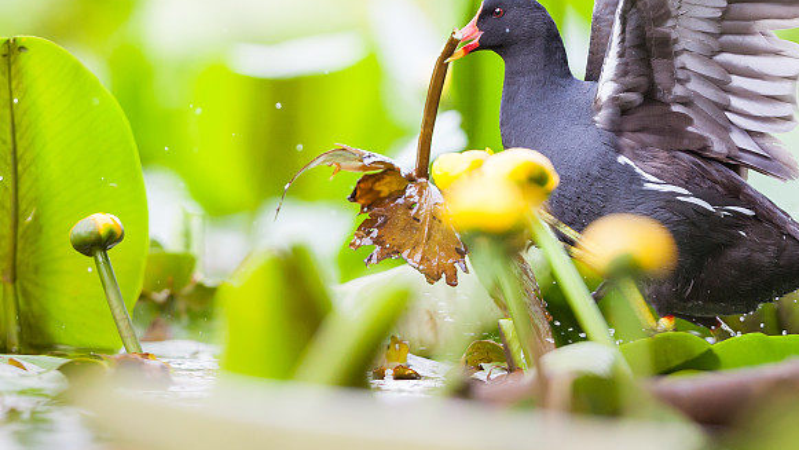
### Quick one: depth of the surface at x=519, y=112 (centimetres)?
113.0 cm

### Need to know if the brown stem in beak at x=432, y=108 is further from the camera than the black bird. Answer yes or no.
no

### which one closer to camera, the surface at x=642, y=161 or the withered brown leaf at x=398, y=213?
the withered brown leaf at x=398, y=213

